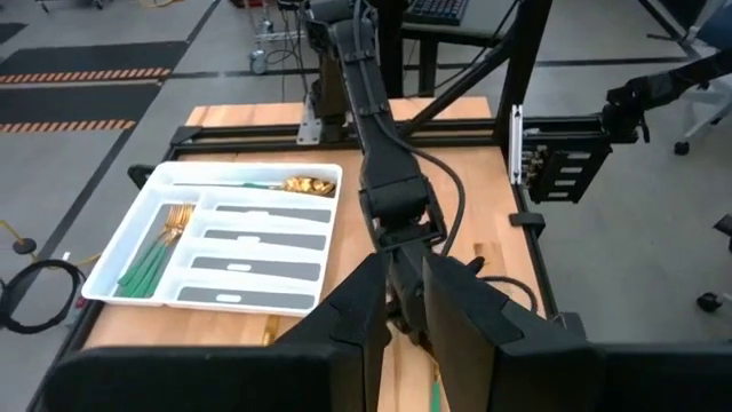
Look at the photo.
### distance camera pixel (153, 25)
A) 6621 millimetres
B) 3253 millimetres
B

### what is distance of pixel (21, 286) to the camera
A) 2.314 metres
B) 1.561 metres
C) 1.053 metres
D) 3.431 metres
B

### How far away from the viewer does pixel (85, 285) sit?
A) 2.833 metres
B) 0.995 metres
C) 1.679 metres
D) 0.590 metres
D

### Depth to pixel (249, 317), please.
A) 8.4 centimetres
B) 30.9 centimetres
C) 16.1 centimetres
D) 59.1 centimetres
D

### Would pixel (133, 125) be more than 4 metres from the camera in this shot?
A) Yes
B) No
B

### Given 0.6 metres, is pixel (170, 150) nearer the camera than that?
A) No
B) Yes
A

